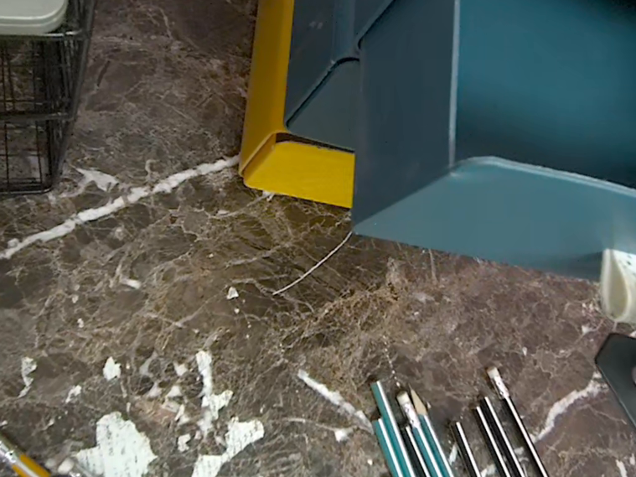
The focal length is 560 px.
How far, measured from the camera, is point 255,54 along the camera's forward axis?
34.4 cm

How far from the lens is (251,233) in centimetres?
34.0

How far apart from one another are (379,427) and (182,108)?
213mm

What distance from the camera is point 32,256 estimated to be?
0.292m

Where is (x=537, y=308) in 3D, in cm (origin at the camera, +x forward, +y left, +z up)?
(41.6, -16.4, -4.8)

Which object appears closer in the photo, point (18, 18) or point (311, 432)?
point (18, 18)

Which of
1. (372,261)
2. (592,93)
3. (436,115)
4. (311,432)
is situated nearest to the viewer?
(436,115)

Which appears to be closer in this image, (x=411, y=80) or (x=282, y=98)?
(x=411, y=80)

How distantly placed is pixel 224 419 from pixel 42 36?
20.9 centimetres

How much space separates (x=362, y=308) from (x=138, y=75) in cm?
18.8

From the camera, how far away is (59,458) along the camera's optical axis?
0.921ft

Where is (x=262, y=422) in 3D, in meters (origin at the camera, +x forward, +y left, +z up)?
(0.321, 0.029, -0.092)

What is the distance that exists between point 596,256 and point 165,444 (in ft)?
0.727

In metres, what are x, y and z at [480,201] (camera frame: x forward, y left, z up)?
(0.166, -0.049, 0.011)

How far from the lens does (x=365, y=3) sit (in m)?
0.200

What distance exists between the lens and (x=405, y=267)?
377 millimetres

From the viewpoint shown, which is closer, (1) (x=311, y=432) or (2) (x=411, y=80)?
(2) (x=411, y=80)

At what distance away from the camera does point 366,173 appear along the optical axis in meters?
0.191

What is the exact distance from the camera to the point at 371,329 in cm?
35.9

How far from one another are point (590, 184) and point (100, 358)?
243mm

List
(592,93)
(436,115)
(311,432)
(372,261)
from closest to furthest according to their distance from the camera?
1. (436,115)
2. (592,93)
3. (311,432)
4. (372,261)

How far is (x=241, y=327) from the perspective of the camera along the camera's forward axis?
0.327 metres

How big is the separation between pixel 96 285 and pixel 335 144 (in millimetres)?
140
